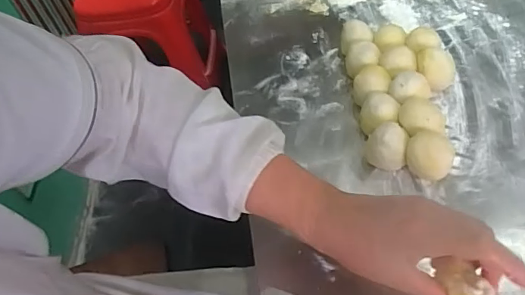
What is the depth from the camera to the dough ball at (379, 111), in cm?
54.4
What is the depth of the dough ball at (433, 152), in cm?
49.9
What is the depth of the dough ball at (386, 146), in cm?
50.8
